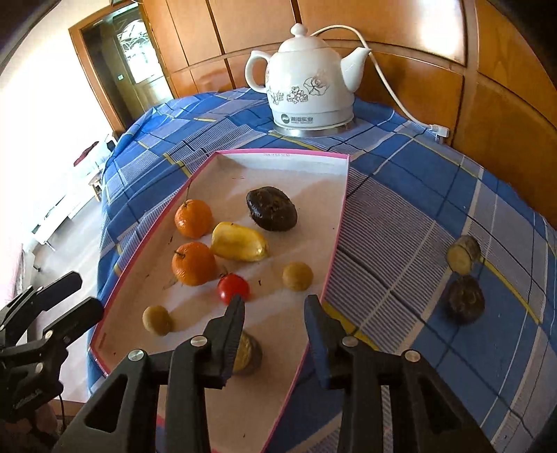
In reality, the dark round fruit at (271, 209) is 41mm wide.
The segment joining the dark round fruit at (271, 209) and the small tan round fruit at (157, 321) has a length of 139mm.
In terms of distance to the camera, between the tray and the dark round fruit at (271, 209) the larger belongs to the dark round fruit.
